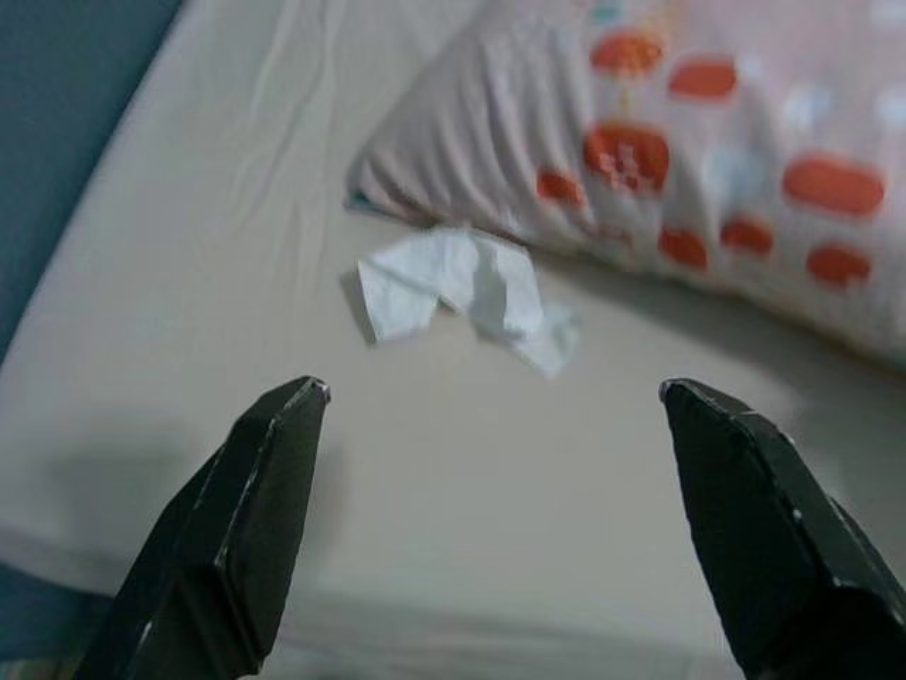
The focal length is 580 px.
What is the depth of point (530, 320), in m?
0.34
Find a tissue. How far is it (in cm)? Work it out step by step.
Location: (460, 292)
Opposite edges: (356, 272), (570, 315)
Span in pixels = sqrt((570 - 356)^2 + (315 - 272)^2) = 218 px
True span: about 13.2 cm
Distance = focal length * true span / span in pixels = 580 * 13.2 / 218 = 35.1 cm
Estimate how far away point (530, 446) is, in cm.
31.6
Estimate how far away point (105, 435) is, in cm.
33.2
